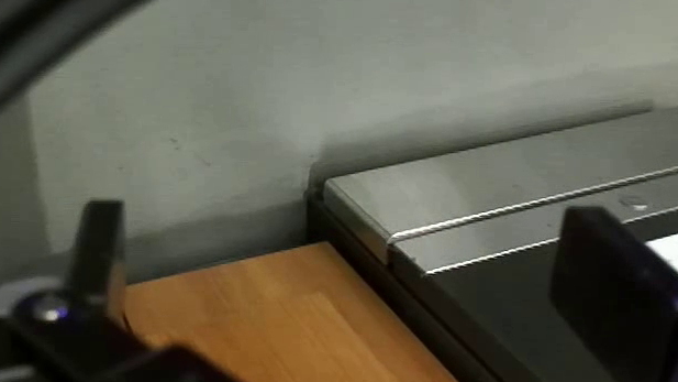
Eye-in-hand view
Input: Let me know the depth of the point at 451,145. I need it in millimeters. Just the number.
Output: 1472
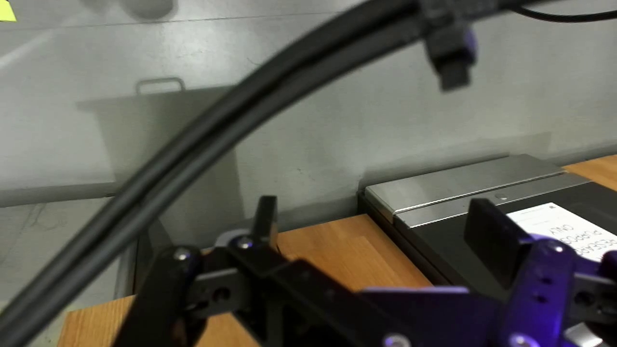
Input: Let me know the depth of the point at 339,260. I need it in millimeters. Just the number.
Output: 1037
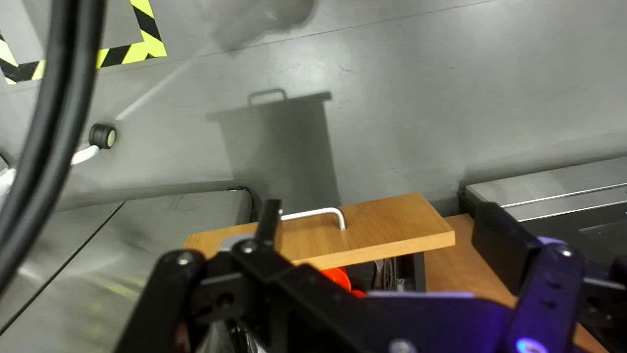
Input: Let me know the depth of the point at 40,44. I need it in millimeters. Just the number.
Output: 1058
